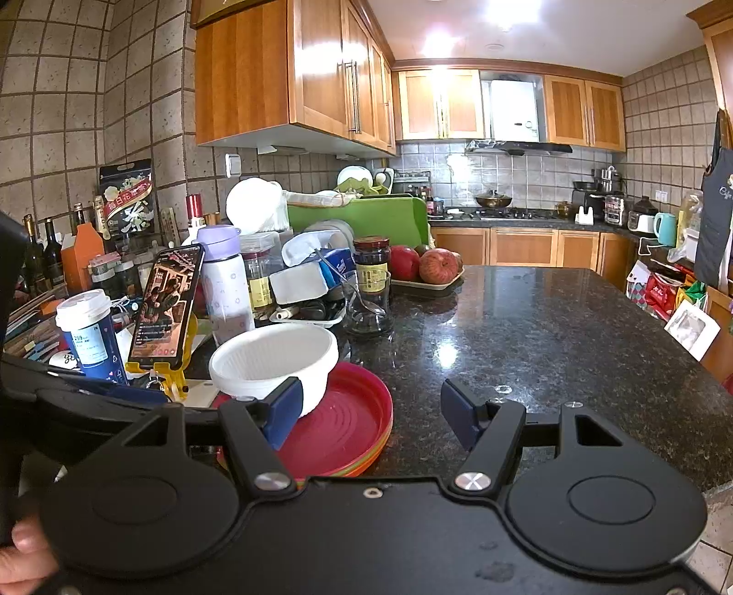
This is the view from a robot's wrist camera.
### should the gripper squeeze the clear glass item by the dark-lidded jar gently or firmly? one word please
gently

### Quick check: how far is the dark counter near (550, 348) from the spot at (390, 26), in m? Reply in plain English.
A string stretched from the dark counter near (550, 348) to the spot at (390, 26) would measure 2.26 m.

### Depth estimate for the spot at (390, 107), please. Use m. Reply in plain English.
From the lens, the spot at (390, 107) is about 2.36 m away.

### What's the camera's distance to the spot at (633, 433), in m? Reply in plain English.
The distance between the camera and the spot at (633, 433) comes out to 0.26 m.

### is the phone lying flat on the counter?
no, it's propped upright on a yellow stand.

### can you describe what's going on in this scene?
it's a kitchen with wooden cabinets, tiled walls and a dark speckled counter up front. the left side of the counter is crowded with jars, bottles, a propped-up phone and a white bowl by some red plates, while the right side is mostly clear. a stove with a pan on it sits along the back wall under a range hood.

### quick check: the spot at (390, 26) or the dark counter near (550, 348) closer to cam? Reply in plain English.
The nearer to the camera, of the spot at (390, 26) and the dark counter near (550, 348), is the dark counter near (550, 348).

